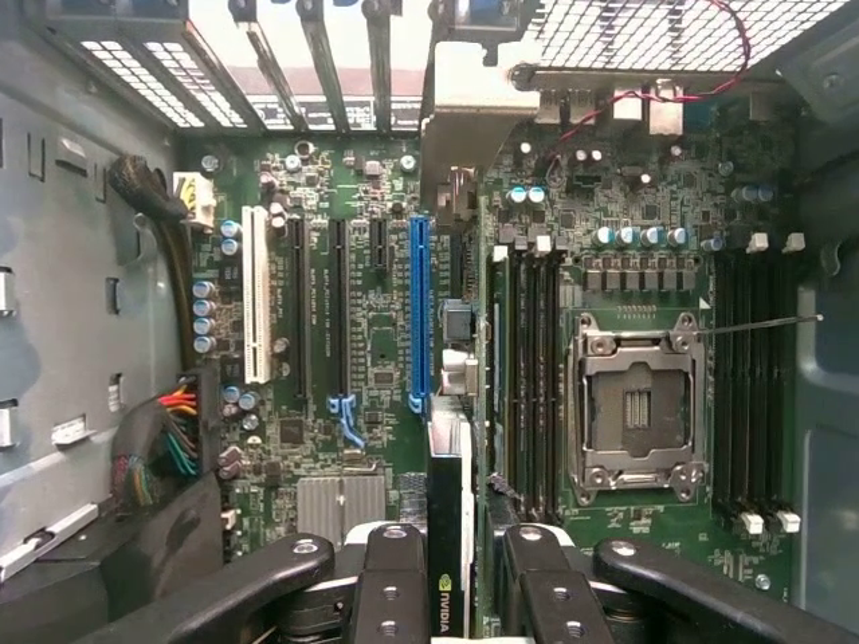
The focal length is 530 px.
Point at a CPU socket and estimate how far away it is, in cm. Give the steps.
Pixel: (634, 383)
Endpoints: (634, 332), (636, 489)
Apparent span = sqrt((636 - 634)^2 + (489 - 332)^2) = 157 px
Physical span: about 8.4 cm
Depth = focal length * physical span / apparent span = 530 * 8.4 / 157 = 28.4 cm
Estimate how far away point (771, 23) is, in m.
0.20
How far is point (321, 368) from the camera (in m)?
0.27
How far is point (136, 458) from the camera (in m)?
0.20
